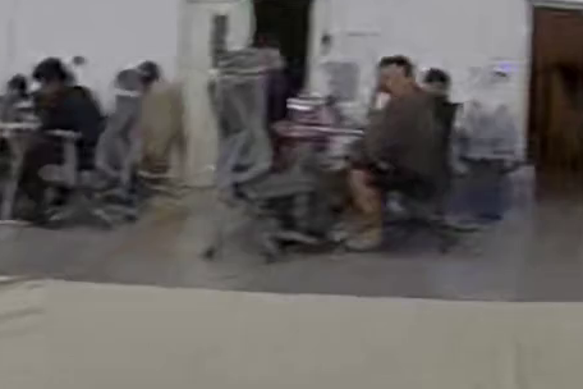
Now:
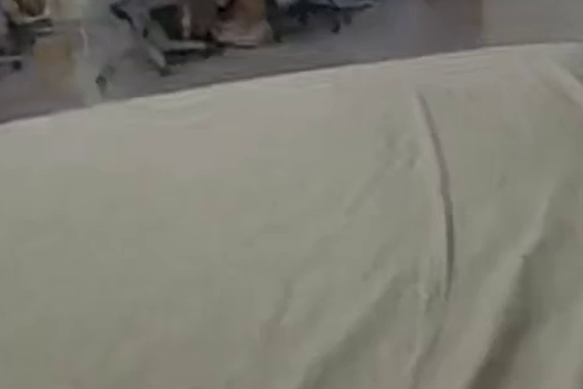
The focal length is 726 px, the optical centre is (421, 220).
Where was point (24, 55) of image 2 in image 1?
[140, 209]
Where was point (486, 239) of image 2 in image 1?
out of view
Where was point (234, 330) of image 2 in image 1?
out of view
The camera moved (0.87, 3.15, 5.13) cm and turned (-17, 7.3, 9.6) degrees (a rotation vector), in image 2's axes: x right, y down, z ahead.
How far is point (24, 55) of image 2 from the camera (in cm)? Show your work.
Match in image 1: (140, 209)
Lens distortion: too large to triangulate
Depth by eye ≈ 472.9 cm
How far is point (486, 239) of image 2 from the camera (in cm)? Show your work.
Match in image 1: out of view, so can't triangulate
Depth by eye ≈ 67.0 cm
